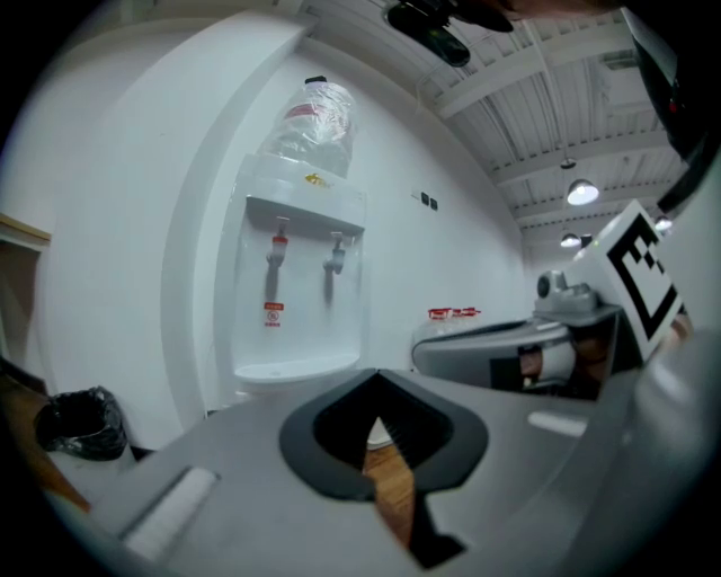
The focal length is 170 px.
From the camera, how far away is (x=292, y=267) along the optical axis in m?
0.29

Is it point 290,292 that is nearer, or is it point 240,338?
point 240,338

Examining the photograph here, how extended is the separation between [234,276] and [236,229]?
7.1 cm

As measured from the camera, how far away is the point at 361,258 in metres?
0.36

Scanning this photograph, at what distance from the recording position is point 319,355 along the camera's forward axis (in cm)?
30.7

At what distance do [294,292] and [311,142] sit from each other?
0.36 metres

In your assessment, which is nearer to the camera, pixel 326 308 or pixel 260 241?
pixel 260 241

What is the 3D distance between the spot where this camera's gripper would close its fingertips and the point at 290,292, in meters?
0.23

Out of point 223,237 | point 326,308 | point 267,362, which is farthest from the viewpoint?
point 326,308

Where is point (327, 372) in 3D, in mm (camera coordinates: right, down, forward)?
(-62, 150, 272)

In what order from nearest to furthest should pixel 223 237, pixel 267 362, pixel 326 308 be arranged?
pixel 223 237 < pixel 267 362 < pixel 326 308

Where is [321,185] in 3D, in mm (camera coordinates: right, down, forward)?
(-79, -192, 292)

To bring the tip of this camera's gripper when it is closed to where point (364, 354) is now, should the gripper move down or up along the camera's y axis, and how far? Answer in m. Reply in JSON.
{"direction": "down", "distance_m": 0.092}

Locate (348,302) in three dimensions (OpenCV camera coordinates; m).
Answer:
(-0.030, 0.035, 0.350)

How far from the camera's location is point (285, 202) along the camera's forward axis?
25.3 centimetres

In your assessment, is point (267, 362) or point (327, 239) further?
point (327, 239)

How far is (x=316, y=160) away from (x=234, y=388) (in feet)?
1.59

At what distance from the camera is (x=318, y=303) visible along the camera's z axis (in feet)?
1.03

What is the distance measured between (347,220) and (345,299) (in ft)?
0.53

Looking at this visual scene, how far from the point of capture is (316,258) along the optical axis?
1.038ft

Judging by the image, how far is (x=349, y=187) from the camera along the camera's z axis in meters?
0.33

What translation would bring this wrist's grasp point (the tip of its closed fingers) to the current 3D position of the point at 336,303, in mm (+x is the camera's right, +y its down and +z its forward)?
(-62, -17, 225)

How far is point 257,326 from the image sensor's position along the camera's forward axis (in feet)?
0.81

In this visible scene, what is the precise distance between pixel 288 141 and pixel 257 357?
18.34 inches

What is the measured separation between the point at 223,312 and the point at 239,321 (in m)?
0.03

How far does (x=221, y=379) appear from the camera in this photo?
0.19 metres
